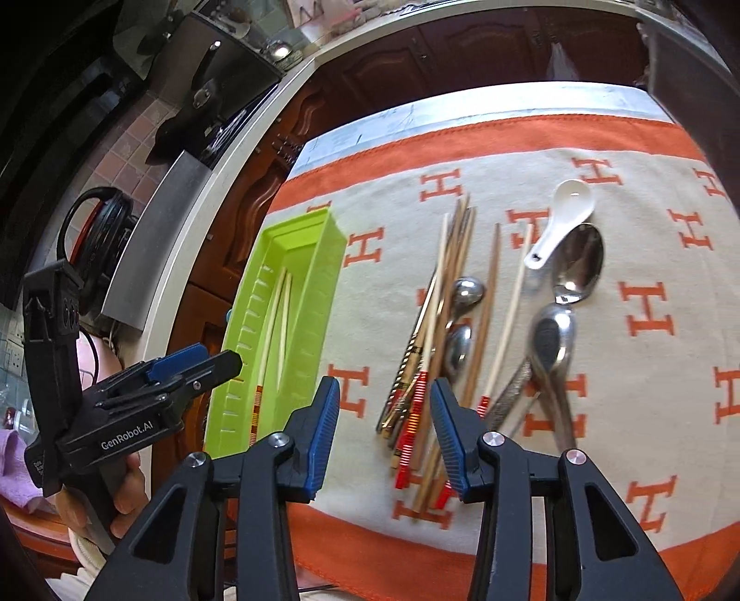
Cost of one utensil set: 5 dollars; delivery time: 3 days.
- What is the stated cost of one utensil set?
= 5 dollars
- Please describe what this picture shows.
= The picture shows black grippers in a kitchen near a table covered with a patterned cloth, on which chopsticks and spoons lie beside a tray.
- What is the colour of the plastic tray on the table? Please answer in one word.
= Green
- Which is at a greater distance from the camera, the point at (607,349) or the point at (244,414)?
= point at (244,414)
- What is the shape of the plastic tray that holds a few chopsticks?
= The tray is a long rectangle.
